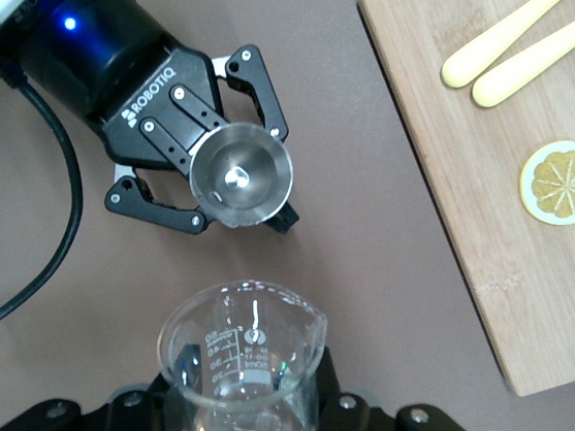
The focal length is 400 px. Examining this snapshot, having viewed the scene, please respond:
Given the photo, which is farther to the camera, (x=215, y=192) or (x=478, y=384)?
(x=478, y=384)

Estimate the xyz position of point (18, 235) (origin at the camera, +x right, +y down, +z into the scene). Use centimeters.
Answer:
(-24.1, 1.8, 35.0)

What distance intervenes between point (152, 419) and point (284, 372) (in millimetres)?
79

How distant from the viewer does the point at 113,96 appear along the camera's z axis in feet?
0.616

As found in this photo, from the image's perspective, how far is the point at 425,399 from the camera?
331mm

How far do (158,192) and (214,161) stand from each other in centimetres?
17.4

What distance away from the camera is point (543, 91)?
0.279 metres

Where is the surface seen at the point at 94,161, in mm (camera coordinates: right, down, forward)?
(-163, -46, 335)

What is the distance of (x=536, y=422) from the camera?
0.325 meters

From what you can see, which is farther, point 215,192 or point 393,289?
point 393,289

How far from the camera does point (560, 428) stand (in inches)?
12.73

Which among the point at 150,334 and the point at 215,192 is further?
the point at 150,334

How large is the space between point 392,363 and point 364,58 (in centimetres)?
24.6

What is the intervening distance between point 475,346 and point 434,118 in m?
0.186

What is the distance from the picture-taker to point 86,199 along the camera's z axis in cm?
33.9

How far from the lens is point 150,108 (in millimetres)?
191

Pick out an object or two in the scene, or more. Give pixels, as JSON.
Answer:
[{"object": "clear glass beaker", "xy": [244, 350]}]

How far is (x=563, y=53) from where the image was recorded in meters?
0.268
